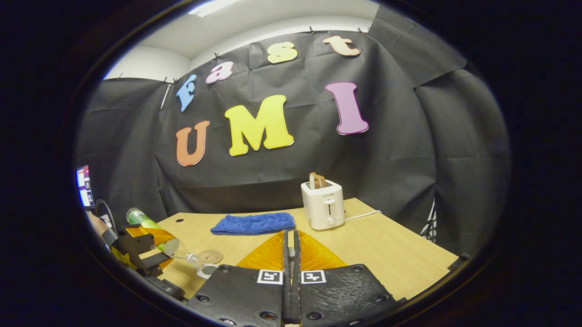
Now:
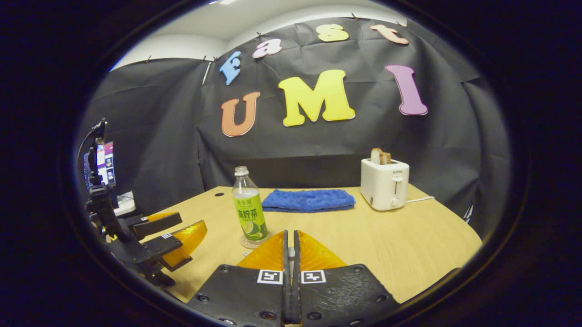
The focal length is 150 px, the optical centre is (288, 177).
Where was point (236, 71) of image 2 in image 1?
[190, 97]
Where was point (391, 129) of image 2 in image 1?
[330, 150]
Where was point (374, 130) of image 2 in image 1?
[313, 153]
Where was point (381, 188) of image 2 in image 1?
[316, 210]
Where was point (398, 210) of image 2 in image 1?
[337, 228]
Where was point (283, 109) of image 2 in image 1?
[229, 139]
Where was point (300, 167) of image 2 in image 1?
[247, 193]
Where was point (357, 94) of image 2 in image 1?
[296, 119]
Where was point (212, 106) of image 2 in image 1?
[168, 133]
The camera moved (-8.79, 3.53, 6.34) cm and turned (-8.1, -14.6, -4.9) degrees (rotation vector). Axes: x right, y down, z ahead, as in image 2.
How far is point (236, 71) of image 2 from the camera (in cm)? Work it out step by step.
In image 1: (190, 97)
Lens distortion: too large to triangulate
Depth by eye ≈ 83.6 cm
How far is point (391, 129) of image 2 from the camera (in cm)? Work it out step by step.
In image 1: (330, 150)
Lens distortion: too large to triangulate
Depth by eye ≈ 56.0 cm
